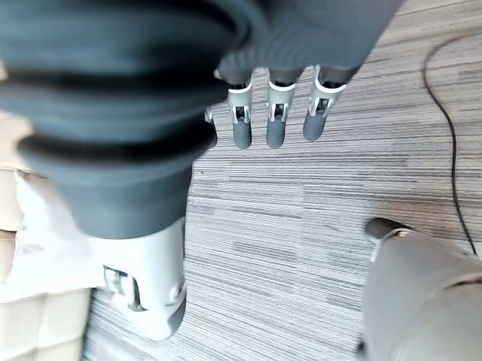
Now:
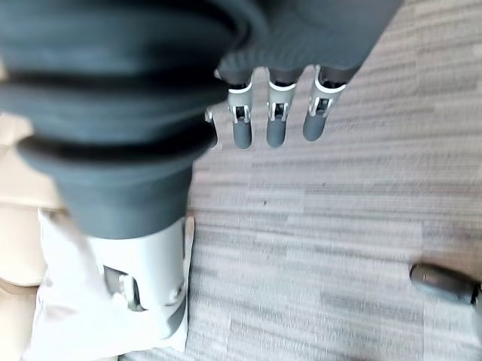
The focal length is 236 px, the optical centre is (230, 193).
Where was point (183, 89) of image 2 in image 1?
on the gripper
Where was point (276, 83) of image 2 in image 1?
on the gripper
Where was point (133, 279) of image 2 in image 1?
on the gripper
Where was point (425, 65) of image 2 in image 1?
hidden
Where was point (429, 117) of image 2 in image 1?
hidden
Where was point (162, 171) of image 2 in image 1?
on the gripper
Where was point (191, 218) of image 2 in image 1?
hidden
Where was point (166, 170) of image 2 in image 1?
on the gripper
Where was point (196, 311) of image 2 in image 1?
hidden
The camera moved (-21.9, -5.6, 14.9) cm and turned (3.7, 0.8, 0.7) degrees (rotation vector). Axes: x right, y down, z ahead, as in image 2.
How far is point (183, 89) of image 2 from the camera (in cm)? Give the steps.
In image 1: it moves with the camera, so can't triangulate
Depth by eye ~ 5.0 cm
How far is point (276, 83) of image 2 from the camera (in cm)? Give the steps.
In image 1: it moves with the camera, so can't triangulate
Depth by eye ~ 13.2 cm
